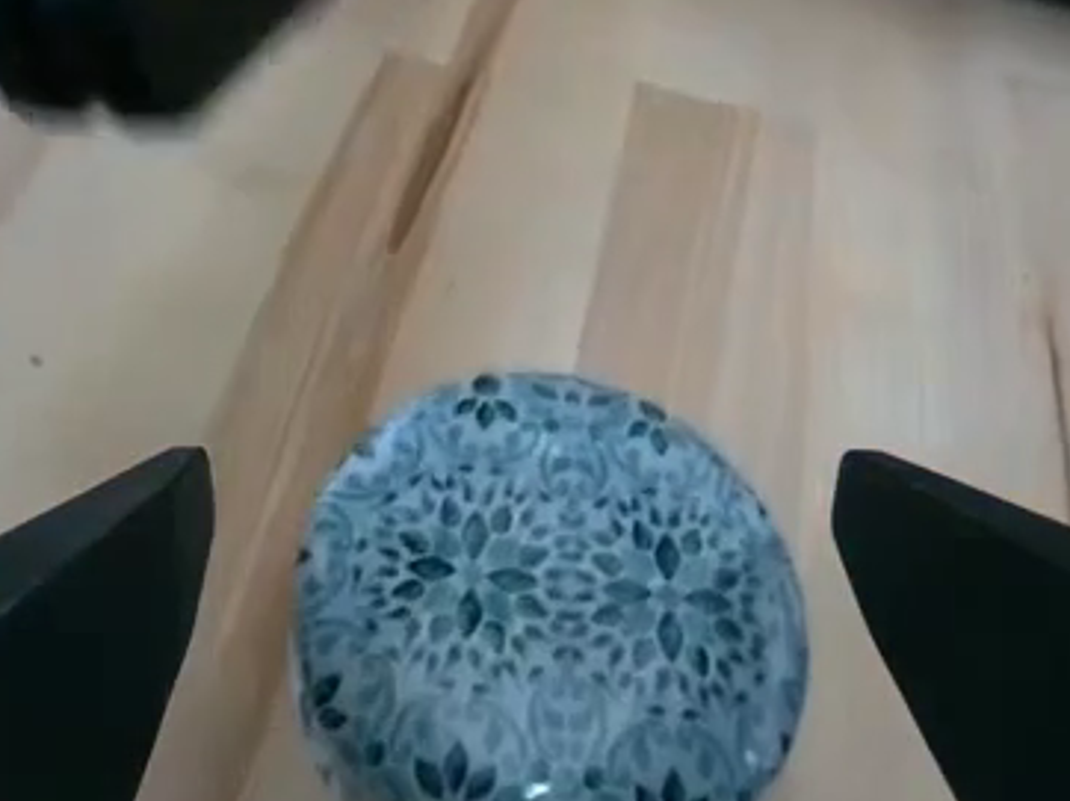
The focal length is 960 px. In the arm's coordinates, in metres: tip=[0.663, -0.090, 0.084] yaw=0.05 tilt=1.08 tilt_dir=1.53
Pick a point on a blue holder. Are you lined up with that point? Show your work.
Blue holder: pixel (554, 595)
Where the gripper would land if lowered straight down: (513, 529)
Offset right in the image ≈ 0.005 m
Offset up in the image ≈ -0.008 m
Image right, in the arm's axes = (cos(yaw), sin(yaw)) = (cos(0.05), sin(0.05)) = (0.999, 0.050)
Image up, in the arm's axes = (-sin(yaw), cos(yaw)) = (-0.050, 0.999)
Move = offset right × image right + offset up × image up = 0.005 × (0.999, 0.050) + (-0.008) × (-0.050, 0.999) = (0.005, -0.008) m
Goal = tip + move = (0.663, -0.090) + (0.005, -0.008) = (0.668, -0.098) m
Length of the move = √(0.005² + (-0.008)²) = 0.009 m
Lined up (within 0.02 m)? 0.009 < 0.02, so yes
